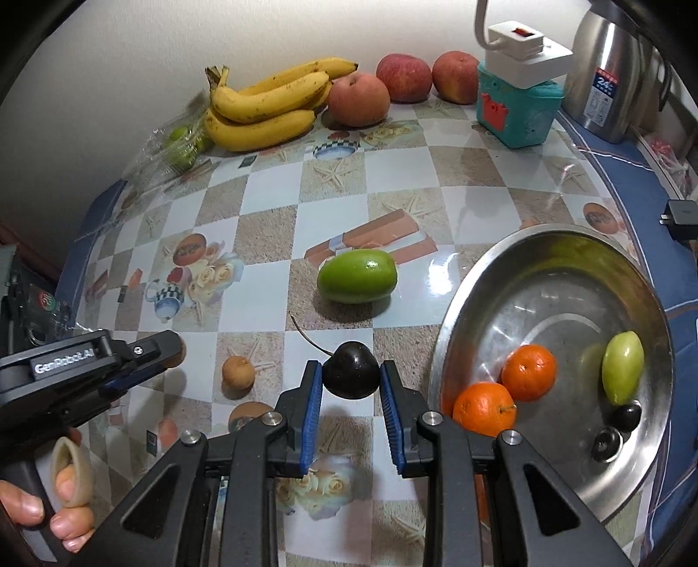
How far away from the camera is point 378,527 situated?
13.4cm

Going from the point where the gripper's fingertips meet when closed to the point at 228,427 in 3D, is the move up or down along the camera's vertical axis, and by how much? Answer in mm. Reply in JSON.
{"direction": "down", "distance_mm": 65}

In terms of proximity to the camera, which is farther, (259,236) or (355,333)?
(259,236)

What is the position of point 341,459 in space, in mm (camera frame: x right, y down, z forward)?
(-4, 108, 159)

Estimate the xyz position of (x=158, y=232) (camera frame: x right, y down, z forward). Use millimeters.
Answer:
(-252, -91, 284)

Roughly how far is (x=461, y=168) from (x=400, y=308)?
0.154 meters

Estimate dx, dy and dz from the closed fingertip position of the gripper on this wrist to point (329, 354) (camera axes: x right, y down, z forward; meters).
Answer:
(-0.014, 0.002, 0.057)

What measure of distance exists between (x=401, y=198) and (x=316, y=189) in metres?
0.083

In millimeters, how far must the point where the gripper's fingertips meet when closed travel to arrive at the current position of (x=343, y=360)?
18

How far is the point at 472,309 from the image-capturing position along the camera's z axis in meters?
0.153

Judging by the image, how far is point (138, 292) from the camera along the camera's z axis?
257mm

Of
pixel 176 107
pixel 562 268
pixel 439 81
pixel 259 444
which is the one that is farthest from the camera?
pixel 176 107

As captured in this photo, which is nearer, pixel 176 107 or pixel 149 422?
pixel 149 422

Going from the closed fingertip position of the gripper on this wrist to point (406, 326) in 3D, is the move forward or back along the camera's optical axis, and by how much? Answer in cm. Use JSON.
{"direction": "forward", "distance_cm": 5.3}

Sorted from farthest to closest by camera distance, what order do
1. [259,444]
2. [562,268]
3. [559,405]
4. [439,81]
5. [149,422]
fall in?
1. [439,81]
2. [149,422]
3. [562,268]
4. [559,405]
5. [259,444]

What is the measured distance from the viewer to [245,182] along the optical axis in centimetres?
26.9

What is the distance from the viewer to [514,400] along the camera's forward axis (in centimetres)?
13.5

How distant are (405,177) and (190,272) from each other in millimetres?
233

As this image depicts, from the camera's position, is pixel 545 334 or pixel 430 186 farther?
pixel 430 186

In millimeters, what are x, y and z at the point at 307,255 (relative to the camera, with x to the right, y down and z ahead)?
(-33, -37, 218)

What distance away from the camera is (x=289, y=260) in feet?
0.722

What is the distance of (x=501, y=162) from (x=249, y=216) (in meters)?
0.265

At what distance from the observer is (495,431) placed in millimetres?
117

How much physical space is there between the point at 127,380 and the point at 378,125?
0.348 metres

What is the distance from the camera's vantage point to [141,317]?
0.242m

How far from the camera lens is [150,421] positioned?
19.5 cm

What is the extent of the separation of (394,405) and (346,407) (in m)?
0.094
